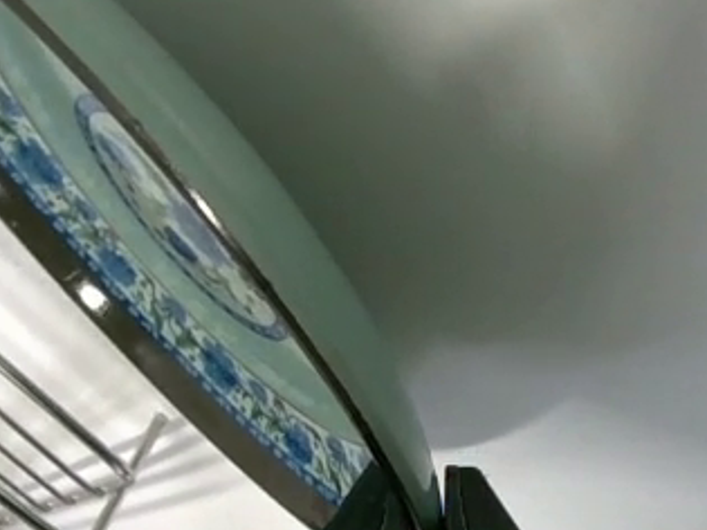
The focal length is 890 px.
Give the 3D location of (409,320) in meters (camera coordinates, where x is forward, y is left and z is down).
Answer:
(0.171, -0.011, 0.011)

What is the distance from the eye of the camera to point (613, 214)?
0.430 ft

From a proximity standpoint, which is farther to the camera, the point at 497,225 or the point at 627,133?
the point at 497,225

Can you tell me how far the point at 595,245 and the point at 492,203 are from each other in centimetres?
1.8

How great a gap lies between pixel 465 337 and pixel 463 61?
0.058 meters

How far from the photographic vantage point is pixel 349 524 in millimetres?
108

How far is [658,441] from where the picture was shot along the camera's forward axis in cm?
15.8

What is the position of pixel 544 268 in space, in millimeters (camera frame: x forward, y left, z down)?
(146, -32, 1)

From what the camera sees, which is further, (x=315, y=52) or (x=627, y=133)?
(x=315, y=52)

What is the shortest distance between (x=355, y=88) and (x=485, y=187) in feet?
0.084

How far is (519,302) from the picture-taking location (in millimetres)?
154

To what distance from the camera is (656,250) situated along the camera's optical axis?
13.1 centimetres

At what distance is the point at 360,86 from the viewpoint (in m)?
0.142

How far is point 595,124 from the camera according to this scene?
0.404 feet

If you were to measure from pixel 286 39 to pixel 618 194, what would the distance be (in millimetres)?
57

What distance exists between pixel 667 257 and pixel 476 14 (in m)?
0.045

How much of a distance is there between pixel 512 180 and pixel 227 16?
52mm

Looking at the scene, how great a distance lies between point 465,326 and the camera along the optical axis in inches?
6.51

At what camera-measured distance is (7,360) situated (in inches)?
11.77

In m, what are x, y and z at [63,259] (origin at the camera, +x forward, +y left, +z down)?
(0.195, 0.061, -0.001)
